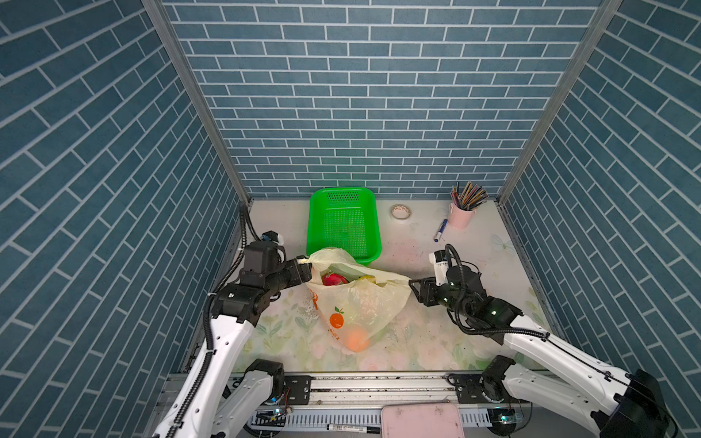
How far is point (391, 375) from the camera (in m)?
0.787
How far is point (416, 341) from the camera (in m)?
0.846
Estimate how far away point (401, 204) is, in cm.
120.0
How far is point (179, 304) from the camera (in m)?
0.824
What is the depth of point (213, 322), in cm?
46.5
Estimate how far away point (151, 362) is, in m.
0.711
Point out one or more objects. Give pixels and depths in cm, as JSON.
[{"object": "pink pencil cup", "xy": [458, 218], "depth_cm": 109.9}, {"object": "tape roll", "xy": [400, 212], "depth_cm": 118.1}, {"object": "coloured pencils bunch", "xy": [471, 196], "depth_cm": 106.4}, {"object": "pink box", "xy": [393, 416], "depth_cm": 69.2}]
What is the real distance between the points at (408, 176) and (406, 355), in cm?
70.6
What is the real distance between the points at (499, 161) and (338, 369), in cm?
99.8
